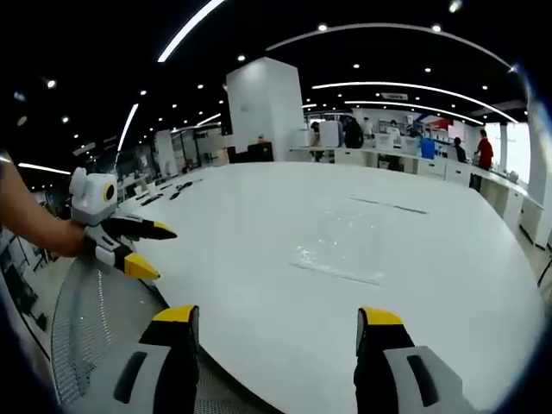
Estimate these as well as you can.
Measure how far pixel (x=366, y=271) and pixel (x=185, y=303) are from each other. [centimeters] Around 30.9 cm.
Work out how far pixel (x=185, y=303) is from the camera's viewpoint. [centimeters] Estimated at 25.1 cm.
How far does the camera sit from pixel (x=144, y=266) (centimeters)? Close to 17.2 cm.
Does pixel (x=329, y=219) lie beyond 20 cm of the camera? Yes
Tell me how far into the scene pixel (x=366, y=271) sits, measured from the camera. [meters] That's 0.277 m.
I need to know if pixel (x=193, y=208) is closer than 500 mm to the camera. No
